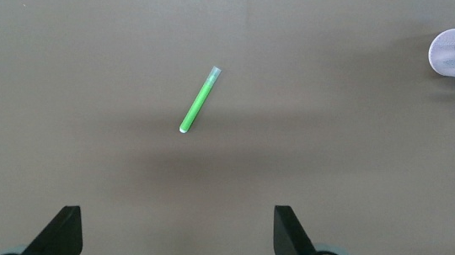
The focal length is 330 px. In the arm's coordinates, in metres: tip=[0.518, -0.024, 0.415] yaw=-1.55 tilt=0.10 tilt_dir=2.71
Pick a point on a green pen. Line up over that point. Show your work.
Green pen: at (202, 94)
Going straight down, the gripper lands at: (203, 81)
Error right in the image ≈ -0.001 m
Error up in the image ≈ -0.022 m
Image right, in the arm's axes = (cos(yaw), sin(yaw)) = (cos(-1.55), sin(-1.55)) = (0.021, -1.000)
Image up, in the arm's axes = (-sin(yaw), cos(yaw)) = (1.000, 0.021)
Move = error right * image right + error up * image up = -0.001 * (0.021, -1.000) + (-0.022) * (1.000, 0.021) = (-0.022, 0.001) m
Goal = tip + move = (0.518, -0.024) + (-0.022, 0.001) = (0.496, -0.023) m
Length of the move = sqrt((-0.022)^2 + 0.001^2) = 0.022 m
Lined up already (within 0.02 m)? 0.022 >= 0.02, so no
